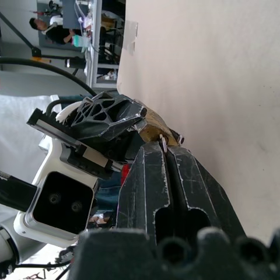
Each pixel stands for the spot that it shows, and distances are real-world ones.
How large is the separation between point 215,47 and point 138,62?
235mm

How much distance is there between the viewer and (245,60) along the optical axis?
0.157 meters

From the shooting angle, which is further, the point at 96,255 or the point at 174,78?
the point at 174,78

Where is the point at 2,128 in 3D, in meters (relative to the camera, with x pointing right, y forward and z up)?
(-0.298, 0.501, 0.023)

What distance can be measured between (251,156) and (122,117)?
0.090 m

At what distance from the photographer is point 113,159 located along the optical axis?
18.9cm

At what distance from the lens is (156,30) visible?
32.7 centimetres

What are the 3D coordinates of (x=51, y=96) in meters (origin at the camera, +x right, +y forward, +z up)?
(-0.233, 0.610, 0.114)

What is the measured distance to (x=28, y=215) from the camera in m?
0.165

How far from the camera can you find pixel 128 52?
481mm

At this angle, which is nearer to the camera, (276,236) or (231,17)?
(276,236)

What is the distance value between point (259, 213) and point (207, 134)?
0.258 feet

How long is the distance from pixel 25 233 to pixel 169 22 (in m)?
0.271

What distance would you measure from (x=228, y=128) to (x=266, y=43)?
0.063 m

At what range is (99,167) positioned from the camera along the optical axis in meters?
0.186

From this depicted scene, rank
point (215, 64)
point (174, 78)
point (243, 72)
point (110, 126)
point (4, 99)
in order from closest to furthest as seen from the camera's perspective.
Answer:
point (110, 126), point (243, 72), point (215, 64), point (174, 78), point (4, 99)

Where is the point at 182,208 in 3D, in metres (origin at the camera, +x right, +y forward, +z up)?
(0.011, 0.061, -0.018)

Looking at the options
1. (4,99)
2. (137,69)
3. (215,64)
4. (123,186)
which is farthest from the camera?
(4,99)

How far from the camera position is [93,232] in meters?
0.051

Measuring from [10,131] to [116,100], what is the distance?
1.494ft

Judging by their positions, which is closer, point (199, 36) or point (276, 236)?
point (276, 236)

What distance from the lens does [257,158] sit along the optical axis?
0.478ft

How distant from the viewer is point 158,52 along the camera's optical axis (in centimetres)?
32.1
